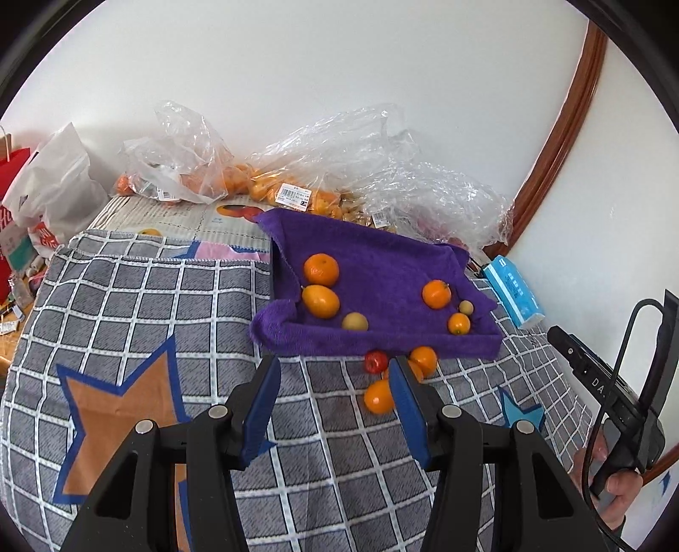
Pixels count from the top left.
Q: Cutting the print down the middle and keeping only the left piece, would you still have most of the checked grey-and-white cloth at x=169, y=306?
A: yes
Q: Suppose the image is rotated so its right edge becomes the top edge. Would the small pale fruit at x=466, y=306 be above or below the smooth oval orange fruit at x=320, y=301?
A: above
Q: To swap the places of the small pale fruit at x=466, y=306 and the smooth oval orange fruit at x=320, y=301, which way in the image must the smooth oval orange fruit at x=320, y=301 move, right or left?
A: right
